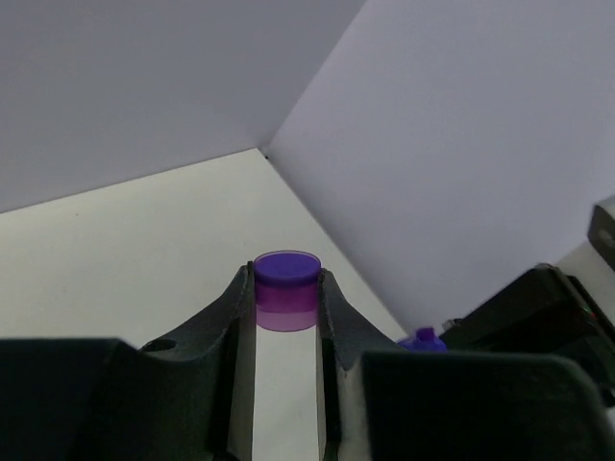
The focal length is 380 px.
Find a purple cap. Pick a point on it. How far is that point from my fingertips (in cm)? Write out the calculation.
Where the fingertips would meet: pixel (291, 277), depth ≈ 14.9 cm
Purple cap: pixel (284, 274), depth ≈ 13.5 cm
Ahead = object depth − fingertip depth = 13.5 − 14.9 = -1.4 cm
Right of the fingertips ≈ -0.2 cm
Down from the fingertips ≈ -0.3 cm
Straight-line distance = √(ahead² + right² + down²) = √((-1.4)² + (-0.2)² + (-0.3)²) = 1.4 cm
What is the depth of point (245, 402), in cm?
10.6
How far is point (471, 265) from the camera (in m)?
0.77
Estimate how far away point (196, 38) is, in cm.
51.1
